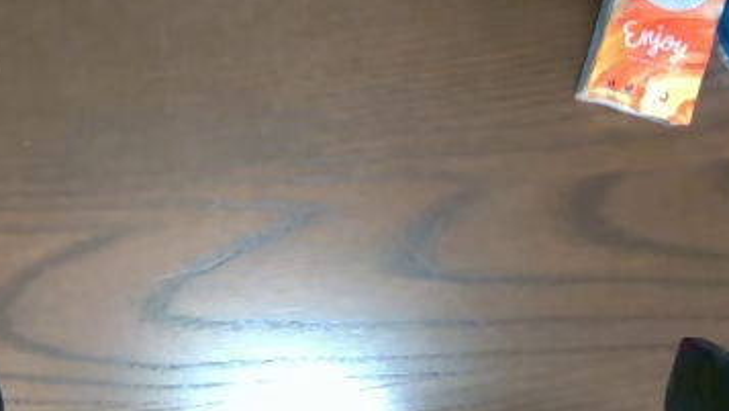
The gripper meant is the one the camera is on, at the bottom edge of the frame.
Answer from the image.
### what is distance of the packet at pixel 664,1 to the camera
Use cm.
31

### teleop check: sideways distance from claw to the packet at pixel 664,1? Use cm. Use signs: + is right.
16

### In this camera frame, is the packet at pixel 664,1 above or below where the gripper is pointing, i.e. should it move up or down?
up

